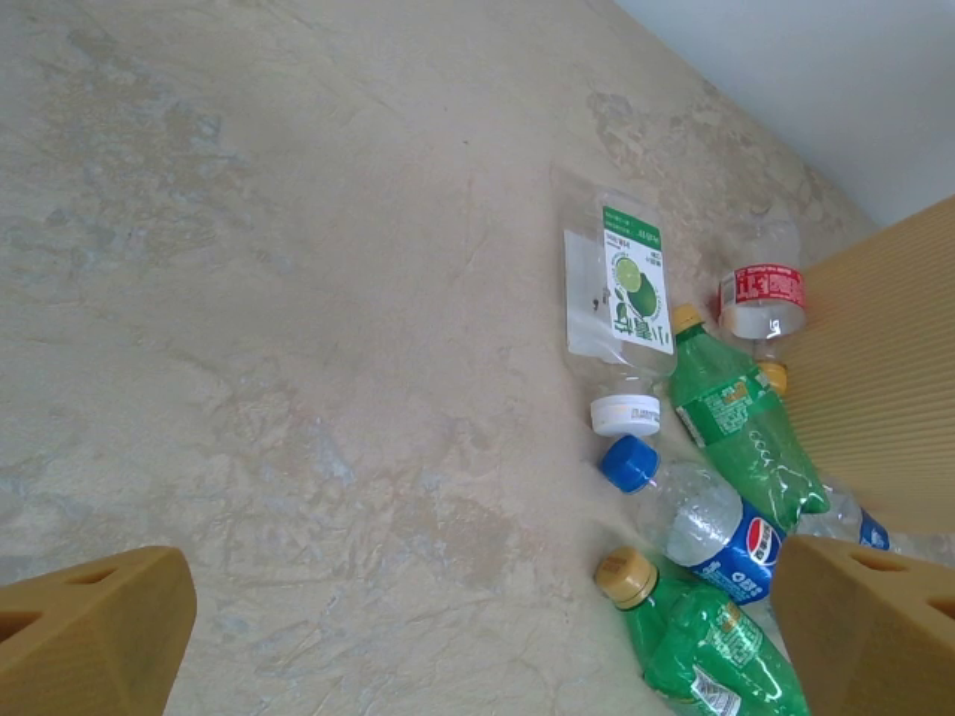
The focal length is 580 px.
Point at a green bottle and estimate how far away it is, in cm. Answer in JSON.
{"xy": [705, 655], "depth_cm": 31.5}
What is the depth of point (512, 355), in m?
0.348
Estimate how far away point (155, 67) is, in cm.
28.3
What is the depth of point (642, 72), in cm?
52.7
